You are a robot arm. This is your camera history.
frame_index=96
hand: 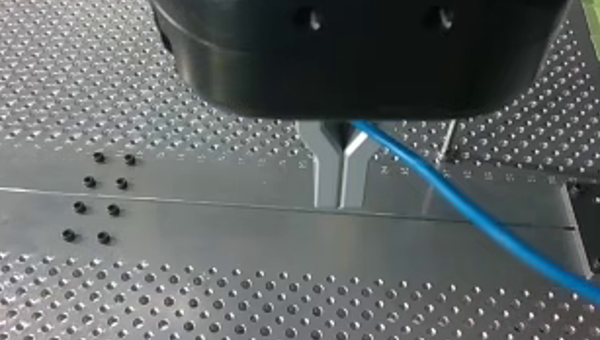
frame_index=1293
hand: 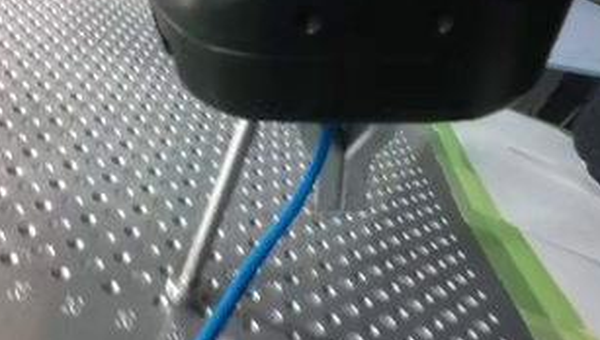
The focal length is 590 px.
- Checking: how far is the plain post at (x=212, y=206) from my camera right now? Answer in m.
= 0.236
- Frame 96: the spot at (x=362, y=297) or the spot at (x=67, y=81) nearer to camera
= spot at (x=362, y=297)
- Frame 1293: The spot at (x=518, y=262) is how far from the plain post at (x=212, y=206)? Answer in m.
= 0.260
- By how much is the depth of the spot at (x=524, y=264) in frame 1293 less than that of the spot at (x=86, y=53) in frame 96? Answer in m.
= 0.263
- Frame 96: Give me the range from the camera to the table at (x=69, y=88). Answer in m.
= 0.637
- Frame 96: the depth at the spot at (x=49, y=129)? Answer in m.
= 0.598
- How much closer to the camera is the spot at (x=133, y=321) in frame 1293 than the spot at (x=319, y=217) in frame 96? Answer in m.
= 0.307
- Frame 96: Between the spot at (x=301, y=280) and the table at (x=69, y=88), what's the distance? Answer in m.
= 0.338
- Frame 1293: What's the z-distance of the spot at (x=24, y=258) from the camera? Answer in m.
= 0.236
